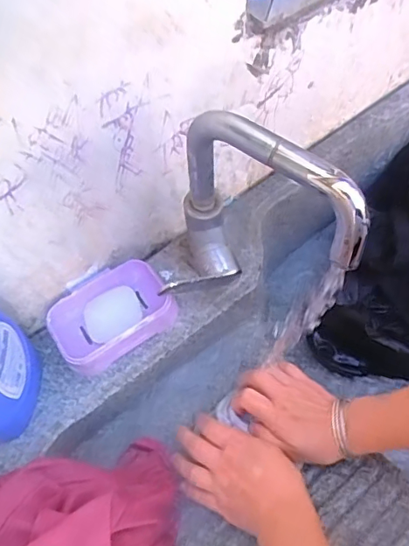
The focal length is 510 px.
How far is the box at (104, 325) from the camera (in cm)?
55.6
